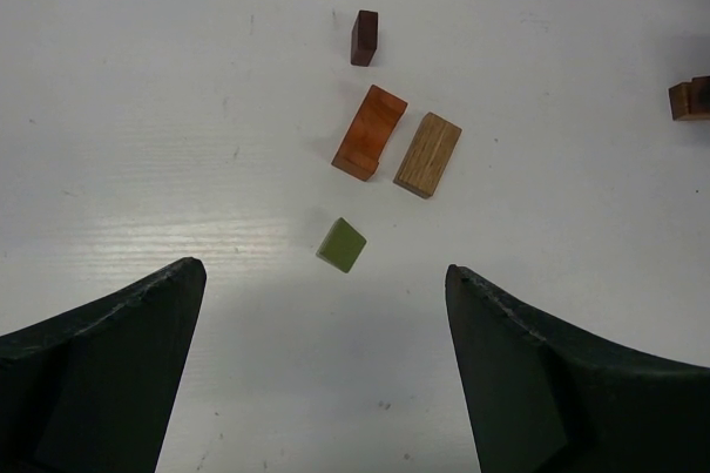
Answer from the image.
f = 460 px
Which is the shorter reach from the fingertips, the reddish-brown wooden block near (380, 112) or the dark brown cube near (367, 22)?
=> The reddish-brown wooden block
